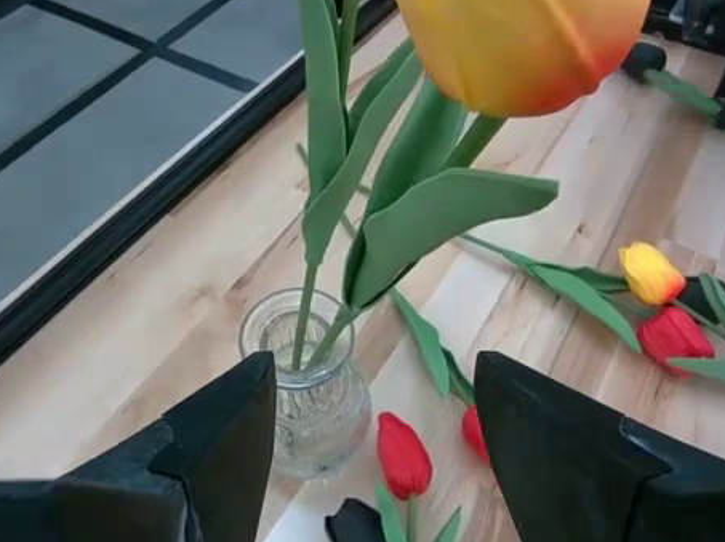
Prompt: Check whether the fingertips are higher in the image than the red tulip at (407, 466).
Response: Yes

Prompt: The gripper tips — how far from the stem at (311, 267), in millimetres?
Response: Roughly 112 mm

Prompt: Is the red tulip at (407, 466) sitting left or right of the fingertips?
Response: Right

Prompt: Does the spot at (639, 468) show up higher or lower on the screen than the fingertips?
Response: Lower

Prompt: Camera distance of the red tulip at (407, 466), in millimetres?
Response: Roughly 295 mm

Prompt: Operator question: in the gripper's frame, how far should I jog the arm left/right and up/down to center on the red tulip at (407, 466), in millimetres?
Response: 34 mm to the right, 141 mm down

